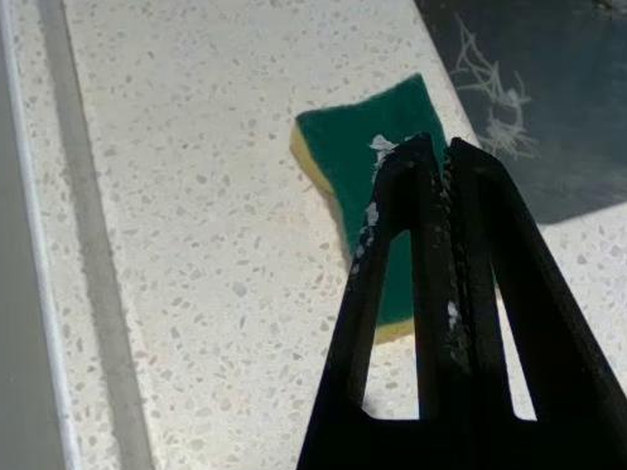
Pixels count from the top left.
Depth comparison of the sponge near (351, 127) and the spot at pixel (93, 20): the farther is the spot at pixel (93, 20).
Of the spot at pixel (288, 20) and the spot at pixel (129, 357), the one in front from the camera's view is the spot at pixel (129, 357).
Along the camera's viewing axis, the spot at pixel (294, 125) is 32.9 cm out.
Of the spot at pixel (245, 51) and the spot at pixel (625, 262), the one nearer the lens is the spot at pixel (625, 262).
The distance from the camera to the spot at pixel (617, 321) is 29.0 cm.
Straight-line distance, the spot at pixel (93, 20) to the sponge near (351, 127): 13.6 cm.
